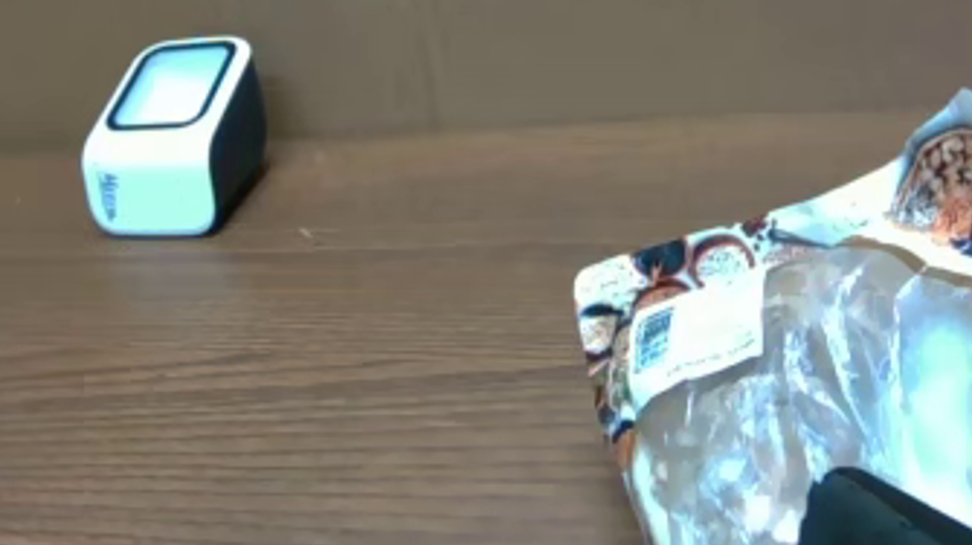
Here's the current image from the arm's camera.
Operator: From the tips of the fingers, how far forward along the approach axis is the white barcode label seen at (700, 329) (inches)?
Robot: Approx. 6.0 inches.
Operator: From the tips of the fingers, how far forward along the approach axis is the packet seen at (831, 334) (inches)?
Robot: Approx. 5.0 inches.
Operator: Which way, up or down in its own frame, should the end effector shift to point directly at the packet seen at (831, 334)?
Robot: In the end effector's frame, pointing straight at the packet seen at (831, 334) requires the gripper to move down.
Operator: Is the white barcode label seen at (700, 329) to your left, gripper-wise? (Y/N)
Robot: N
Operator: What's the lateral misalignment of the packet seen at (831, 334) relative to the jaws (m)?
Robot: 0.120 metres right to line up with the packet seen at (831, 334).
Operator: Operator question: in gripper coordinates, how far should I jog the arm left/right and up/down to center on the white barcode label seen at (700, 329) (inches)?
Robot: The alignment correction needed for the white barcode label seen at (700, 329) in the gripper's frame is 3.8 inches right and 3.2 inches down.
